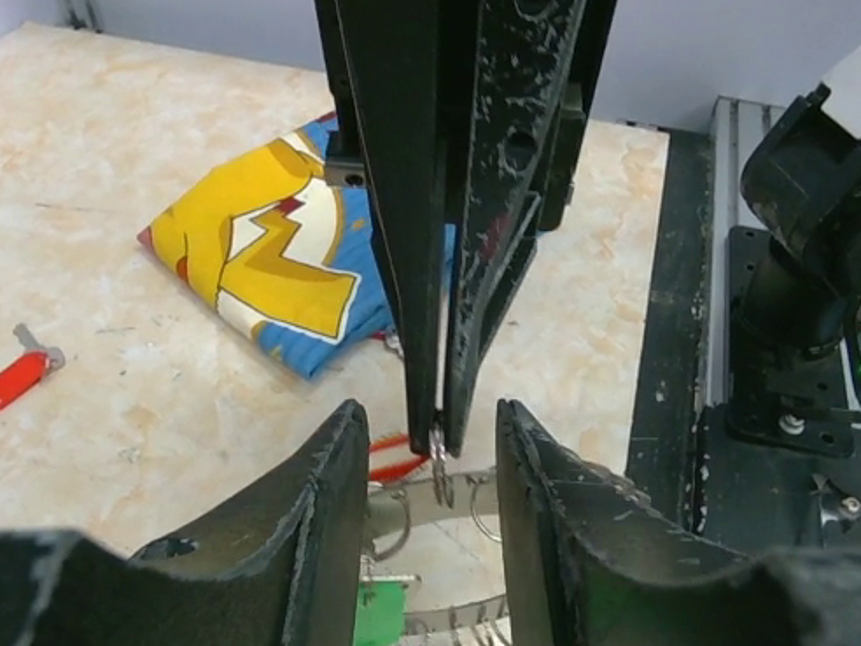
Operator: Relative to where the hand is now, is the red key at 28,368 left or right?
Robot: Relative to the end effector, the red key at 28,368 falls on the left.
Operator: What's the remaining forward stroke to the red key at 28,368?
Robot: The approach depth from the fingertips to the red key at 28,368 is about 0.164 meters.
